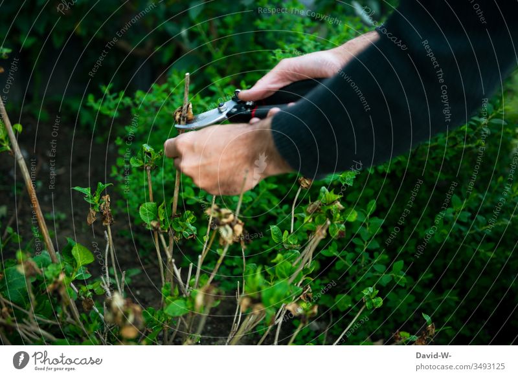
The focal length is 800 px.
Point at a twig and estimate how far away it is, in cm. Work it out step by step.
Pixel: (177, 175)
Edges: (171, 291), (187, 72)
Apparent size = sqrt((187 - 171)**2 + (291 - 72)**2) = 220 px
Actual size ~ 24.7 cm
Distance from the camera = focal length * actual size / apparent size = 800 * 24.7 / 220 = 89.8 cm
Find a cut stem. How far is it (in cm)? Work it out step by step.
Pixel: (155, 231)
Edges: (147, 166), (162, 302)
Apparent size = sqrt((162 - 147)**2 + (302 - 166)**2) = 137 px
Actual size ~ 15.6 cm
Distance from the camera = focal length * actual size / apparent size = 800 * 15.6 / 137 = 91.1 cm
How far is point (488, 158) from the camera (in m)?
1.213
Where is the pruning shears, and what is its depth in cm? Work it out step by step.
Pixel: (251, 107)
Edges: (177, 128), (324, 79)
Apparent size = sqrt((324 - 177)**2 + (128 - 79)**2) = 155 px
Actual size ~ 19.8 cm
Distance from the camera = focal length * actual size / apparent size = 800 * 19.8 / 155 = 102.2 cm
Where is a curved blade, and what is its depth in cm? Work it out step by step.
Pixel: (208, 118)
Edges: (179, 129), (236, 104)
Apparent size = sqrt((236 - 179)**2 + (129 - 104)**2) = 62 px
Actual size ~ 7.9 cm
Distance from the camera = focal length * actual size / apparent size = 800 * 7.9 / 62 = 101.9 cm
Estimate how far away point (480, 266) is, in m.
1.127
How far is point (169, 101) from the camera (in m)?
1.253
